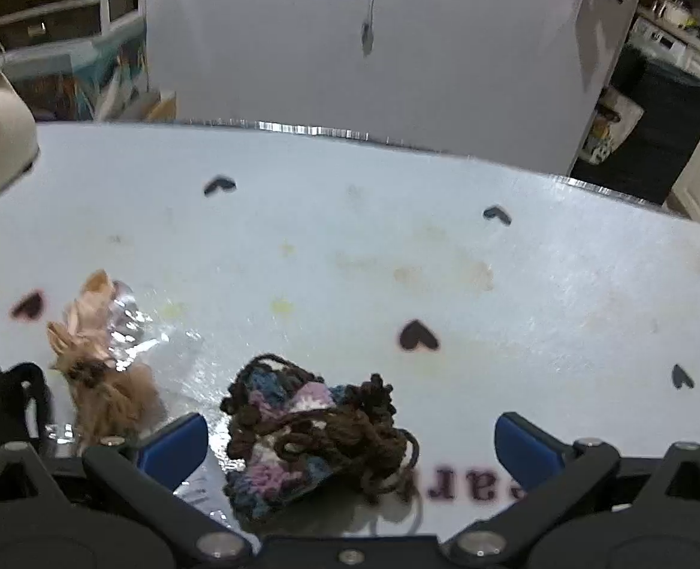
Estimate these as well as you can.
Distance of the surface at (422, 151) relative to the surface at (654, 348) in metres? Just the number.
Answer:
0.310
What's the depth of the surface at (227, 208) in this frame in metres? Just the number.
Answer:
0.373
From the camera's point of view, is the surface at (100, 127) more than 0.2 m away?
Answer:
Yes.
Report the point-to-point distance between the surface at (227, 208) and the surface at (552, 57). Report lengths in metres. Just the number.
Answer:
0.912
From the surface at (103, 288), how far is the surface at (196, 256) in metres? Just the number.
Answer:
0.089
